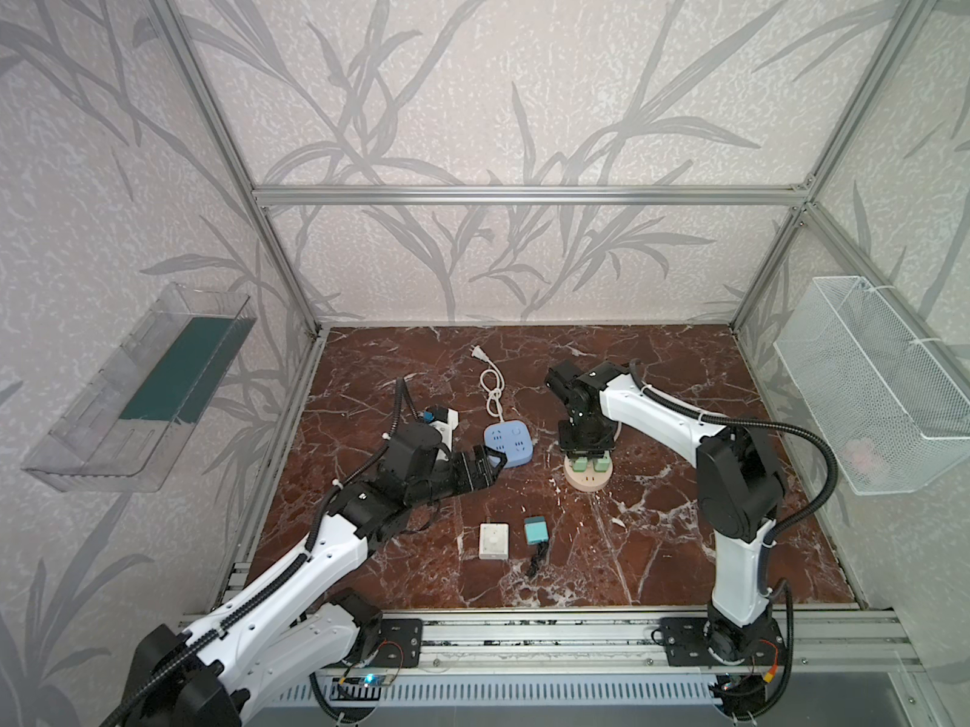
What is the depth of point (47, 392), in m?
0.556
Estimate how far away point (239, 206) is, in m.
0.952
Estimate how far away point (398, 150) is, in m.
0.913
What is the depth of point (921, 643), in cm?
73.9
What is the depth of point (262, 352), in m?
1.046
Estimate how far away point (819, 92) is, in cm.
83.5
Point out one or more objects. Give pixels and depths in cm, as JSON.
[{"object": "teal charger adapter", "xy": [535, 527], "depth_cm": 86.9}, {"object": "white charger adapter", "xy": [494, 539], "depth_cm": 84.0}, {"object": "black coiled small cable", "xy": [543, 549], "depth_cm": 84.1}, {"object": "blue square power strip", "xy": [514, 438], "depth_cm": 97.8}, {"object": "right base wiring", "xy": [748, 695], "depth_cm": 72.5}, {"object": "white wire mesh basket", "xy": [911, 433], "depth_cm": 60.9}]
